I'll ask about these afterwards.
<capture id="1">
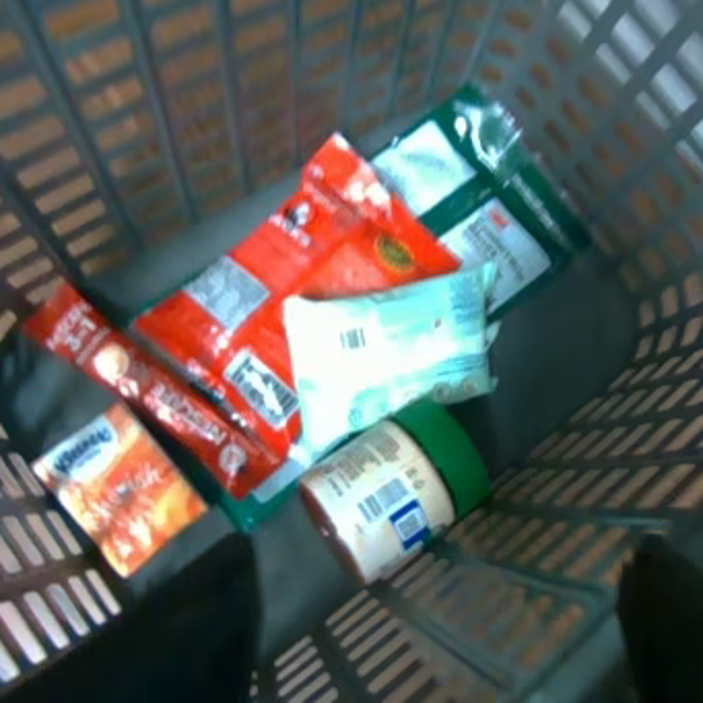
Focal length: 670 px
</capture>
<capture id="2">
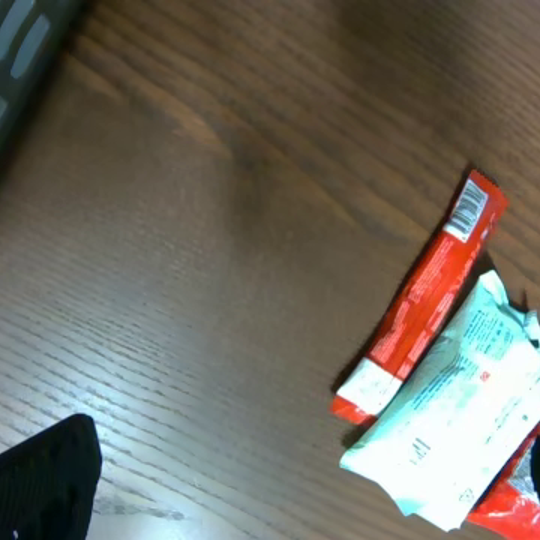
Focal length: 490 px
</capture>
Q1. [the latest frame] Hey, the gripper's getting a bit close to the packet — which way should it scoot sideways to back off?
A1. left

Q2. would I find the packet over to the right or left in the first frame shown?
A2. left

